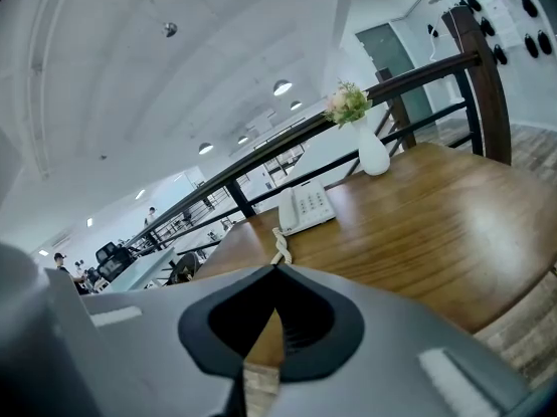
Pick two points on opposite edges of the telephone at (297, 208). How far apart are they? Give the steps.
Real size ~ 16.6 cm
Opposite edges: (280, 215), (327, 197)
Size in pixels = sqrt((327 - 280)**2 + (215 - 197)**2) = 50 px
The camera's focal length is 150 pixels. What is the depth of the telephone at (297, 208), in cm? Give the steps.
Distance from the camera = focal length * real size / size in pixels = 150 * 16.6 / 50 = 49.8 cm
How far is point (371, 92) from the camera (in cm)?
52.5
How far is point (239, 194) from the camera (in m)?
0.942
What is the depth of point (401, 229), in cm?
27.2
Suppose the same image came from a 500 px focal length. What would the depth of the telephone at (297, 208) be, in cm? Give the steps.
Distance from the camera = focal length * real size / size in pixels = 500 * 16.6 / 50 = 166.0 cm
